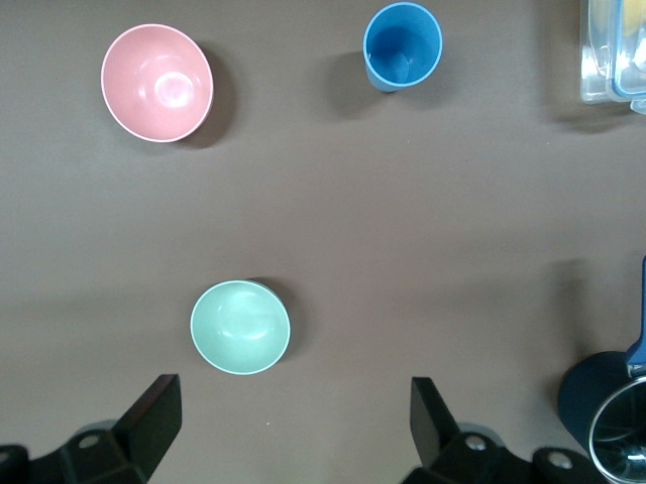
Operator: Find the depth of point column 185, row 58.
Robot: 50.1cm
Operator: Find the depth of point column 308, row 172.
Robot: 54.2cm
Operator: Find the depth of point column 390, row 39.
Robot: 47.9cm
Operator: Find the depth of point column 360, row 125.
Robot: 53.0cm
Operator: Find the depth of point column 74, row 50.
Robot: 51.8cm
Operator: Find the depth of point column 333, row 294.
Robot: 57.4cm
